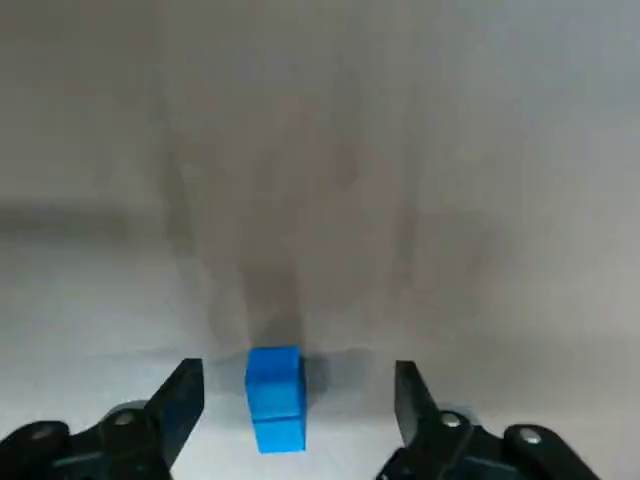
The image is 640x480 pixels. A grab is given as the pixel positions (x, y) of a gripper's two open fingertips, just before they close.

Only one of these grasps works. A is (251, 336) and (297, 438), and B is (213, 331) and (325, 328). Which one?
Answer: A

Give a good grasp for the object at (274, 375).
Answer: [[227, 392], [330, 385]]

